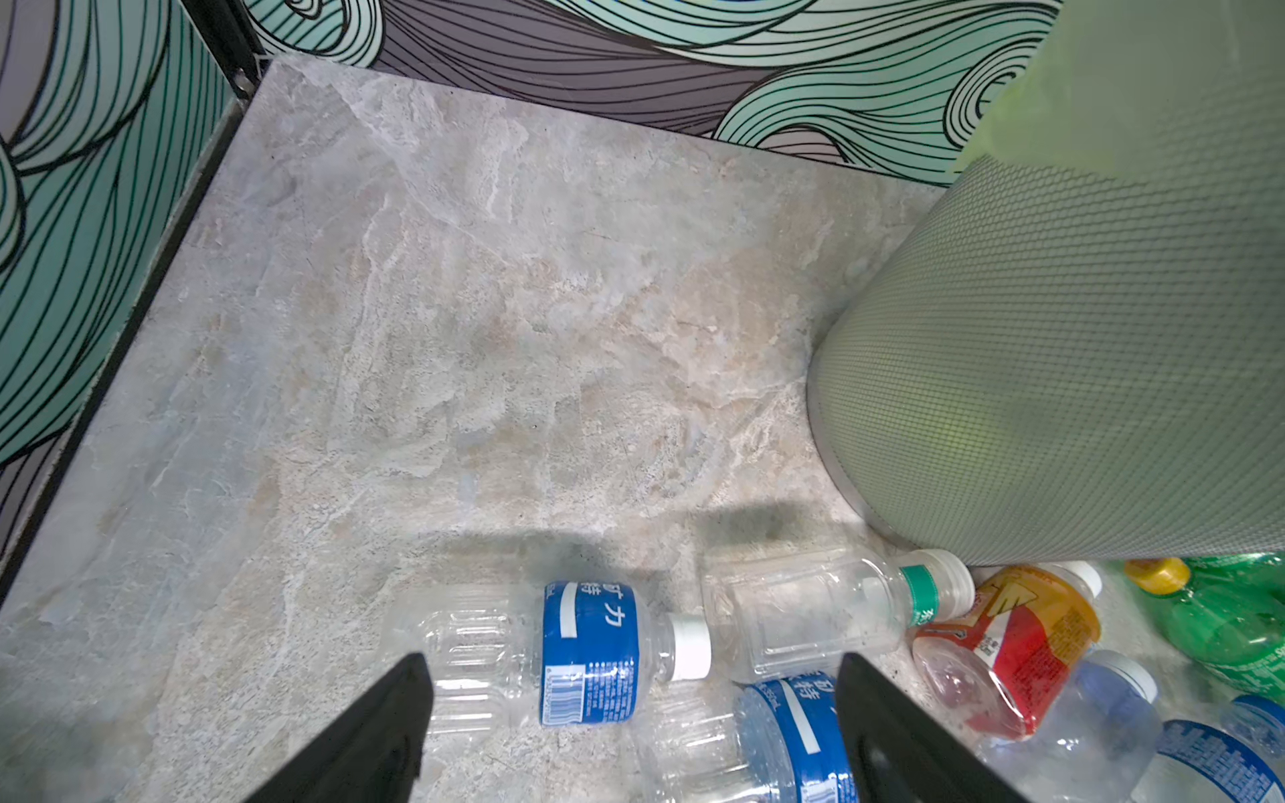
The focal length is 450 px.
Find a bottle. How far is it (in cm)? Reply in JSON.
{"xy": [997, 659], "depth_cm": 25.2}
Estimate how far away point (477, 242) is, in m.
0.352
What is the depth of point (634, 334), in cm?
34.8
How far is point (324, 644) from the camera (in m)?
0.242
